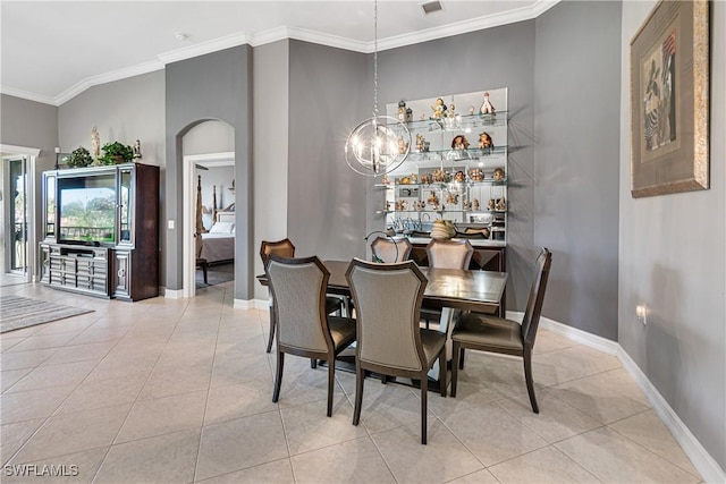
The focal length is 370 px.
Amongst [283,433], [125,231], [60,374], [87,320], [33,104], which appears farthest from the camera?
[33,104]

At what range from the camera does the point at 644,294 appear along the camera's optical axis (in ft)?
8.60

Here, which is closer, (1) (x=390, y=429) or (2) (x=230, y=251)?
(1) (x=390, y=429)

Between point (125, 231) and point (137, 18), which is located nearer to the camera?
point (137, 18)

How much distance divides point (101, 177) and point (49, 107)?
2.57 meters

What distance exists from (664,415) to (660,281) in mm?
810

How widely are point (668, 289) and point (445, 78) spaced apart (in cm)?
336

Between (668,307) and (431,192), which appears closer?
(668,307)

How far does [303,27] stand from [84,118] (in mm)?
4464

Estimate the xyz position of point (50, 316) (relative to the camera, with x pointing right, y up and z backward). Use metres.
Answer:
(-3.65, -0.87, -4.29)

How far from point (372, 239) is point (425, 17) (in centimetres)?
271

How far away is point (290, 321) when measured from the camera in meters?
2.35

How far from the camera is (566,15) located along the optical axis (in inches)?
145

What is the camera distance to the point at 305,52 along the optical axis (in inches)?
182

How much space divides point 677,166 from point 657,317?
1.01 meters

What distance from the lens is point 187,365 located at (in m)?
3.02

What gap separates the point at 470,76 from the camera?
4.40 metres

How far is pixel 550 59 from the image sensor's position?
3.89 m

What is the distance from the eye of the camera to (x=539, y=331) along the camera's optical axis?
155 inches

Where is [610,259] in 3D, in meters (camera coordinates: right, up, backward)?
(2.22, -0.15, -3.29)

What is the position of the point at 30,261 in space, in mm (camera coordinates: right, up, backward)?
(-5903, -342, -6508)

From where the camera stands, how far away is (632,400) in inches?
97.1

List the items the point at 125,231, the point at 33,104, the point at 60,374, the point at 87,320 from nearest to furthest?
the point at 60,374
the point at 87,320
the point at 125,231
the point at 33,104
